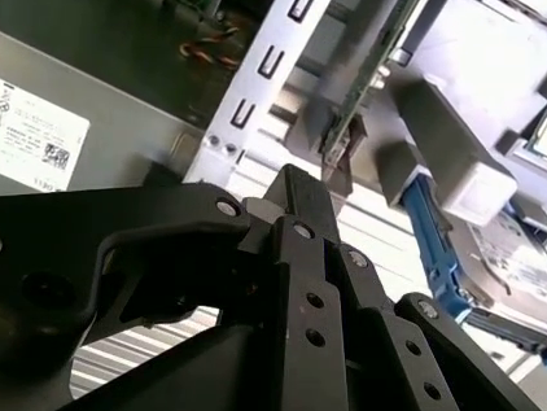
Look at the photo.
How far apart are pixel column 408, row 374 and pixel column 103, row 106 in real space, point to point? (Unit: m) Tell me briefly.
approx 0.168 metres
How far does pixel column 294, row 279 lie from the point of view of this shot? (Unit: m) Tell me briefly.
Roughly 0.094 metres.
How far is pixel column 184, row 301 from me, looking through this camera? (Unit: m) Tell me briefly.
Somewhere near 0.108 metres.
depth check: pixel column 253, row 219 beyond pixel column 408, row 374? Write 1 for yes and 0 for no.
1
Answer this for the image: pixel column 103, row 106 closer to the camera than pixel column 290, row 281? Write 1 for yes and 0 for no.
0
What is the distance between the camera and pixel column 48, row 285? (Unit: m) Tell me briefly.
Around 0.072 metres.
